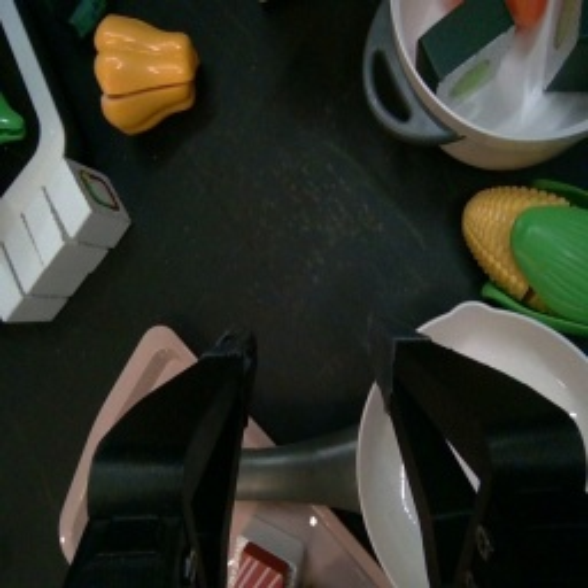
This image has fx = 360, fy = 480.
Is it the case that the corn cob at <524, 230> is closer to the camera than the sushi roll at <95, 200>?
A: Yes
B: No
A
How far from the camera would you say the yellow pepper at <143, 74> is?
A: 0.88 m
B: 0.23 m
C: 0.45 m
B
Which is the more faraway one, the spot at pixel <127, 345> or the spot at pixel <529, 375>?
A: the spot at pixel <127, 345>
B: the spot at pixel <529, 375>
A
What is the distance between the camera and the spot at pixel <223, 559>?
A: 0.11 m
B: 0.17 m
C: 0.27 m
A
